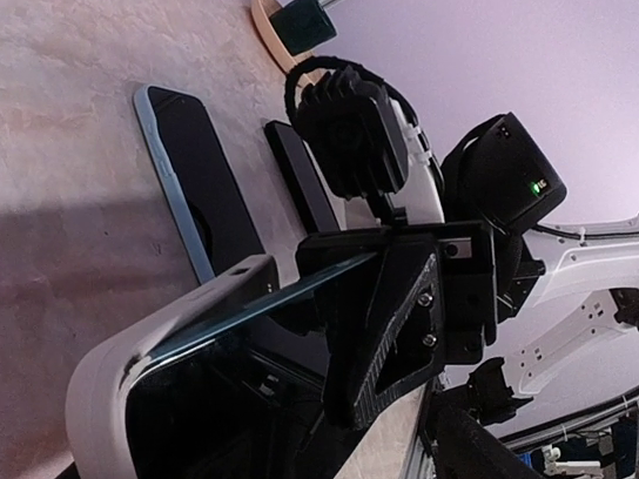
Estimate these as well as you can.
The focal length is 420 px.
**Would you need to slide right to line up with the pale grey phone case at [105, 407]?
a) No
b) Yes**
a) No

